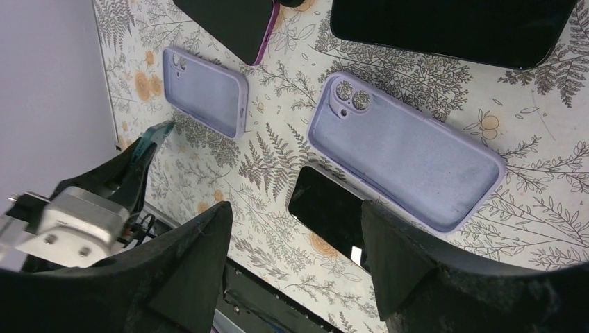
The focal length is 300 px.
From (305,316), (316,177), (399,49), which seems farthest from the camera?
(305,316)

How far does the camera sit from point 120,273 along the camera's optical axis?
60mm

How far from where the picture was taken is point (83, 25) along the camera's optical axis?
1.835ft

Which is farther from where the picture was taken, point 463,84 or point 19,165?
point 19,165

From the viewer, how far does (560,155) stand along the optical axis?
0.603ft

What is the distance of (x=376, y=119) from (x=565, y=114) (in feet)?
0.388

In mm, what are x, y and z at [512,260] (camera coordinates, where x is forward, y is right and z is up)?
(218, 158, -67)

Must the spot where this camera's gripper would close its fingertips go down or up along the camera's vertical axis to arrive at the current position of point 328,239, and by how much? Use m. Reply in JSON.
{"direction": "down", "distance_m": 0.054}

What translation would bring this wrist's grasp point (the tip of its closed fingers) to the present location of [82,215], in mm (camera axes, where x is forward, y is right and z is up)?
(35, -133, -10)

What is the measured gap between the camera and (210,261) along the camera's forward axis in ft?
0.369

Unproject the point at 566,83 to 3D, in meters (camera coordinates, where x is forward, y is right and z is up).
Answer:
(0.173, 0.157, 0.050)

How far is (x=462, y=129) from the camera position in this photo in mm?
212

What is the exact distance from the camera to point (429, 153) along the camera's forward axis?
22.9cm

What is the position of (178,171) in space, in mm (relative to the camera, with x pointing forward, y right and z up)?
(471, -187, -2)

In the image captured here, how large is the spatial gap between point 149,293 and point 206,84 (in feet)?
1.100

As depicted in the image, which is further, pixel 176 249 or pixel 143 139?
pixel 143 139

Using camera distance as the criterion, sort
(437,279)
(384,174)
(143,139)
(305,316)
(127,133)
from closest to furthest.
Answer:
(437,279), (384,174), (143,139), (305,316), (127,133)

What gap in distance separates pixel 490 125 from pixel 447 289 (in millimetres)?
179

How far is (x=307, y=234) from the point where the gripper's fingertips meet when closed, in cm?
19.8

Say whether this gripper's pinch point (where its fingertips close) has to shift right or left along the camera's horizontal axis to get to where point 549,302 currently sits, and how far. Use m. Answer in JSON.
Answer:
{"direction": "right", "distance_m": 0.036}

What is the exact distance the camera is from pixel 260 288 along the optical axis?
0.424m

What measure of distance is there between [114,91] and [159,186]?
18.6 cm

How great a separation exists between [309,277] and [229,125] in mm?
206

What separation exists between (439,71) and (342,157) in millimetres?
106

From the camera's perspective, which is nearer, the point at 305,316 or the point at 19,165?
the point at 305,316

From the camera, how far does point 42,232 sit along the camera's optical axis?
0.180 meters

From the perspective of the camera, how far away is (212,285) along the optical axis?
0.375 ft
